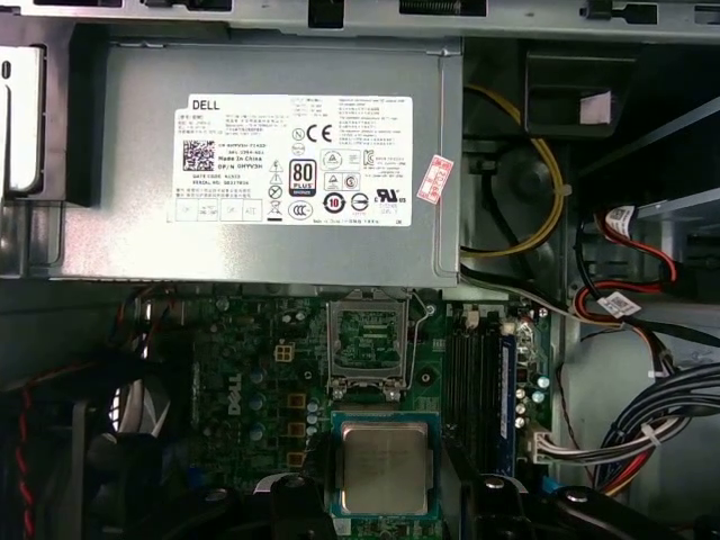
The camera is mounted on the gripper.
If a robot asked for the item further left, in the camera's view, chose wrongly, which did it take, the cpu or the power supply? the cpu
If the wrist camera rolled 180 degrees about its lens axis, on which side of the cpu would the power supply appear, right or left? right
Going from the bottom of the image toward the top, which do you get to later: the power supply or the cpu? the power supply
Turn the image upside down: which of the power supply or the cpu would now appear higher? the cpu
